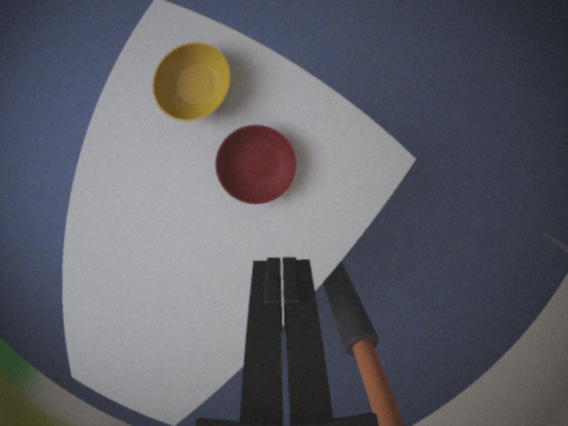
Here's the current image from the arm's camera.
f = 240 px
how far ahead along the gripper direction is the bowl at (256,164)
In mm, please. 262 millimetres
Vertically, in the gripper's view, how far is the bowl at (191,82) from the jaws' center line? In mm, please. up by 96 millimetres
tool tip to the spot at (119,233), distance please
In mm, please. 412 millimetres
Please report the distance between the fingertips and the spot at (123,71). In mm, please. 403 millimetres
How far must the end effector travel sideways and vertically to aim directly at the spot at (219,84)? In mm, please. left by 84 millimetres, then up by 87 millimetres
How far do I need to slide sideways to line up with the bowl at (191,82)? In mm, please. left by 128 millimetres
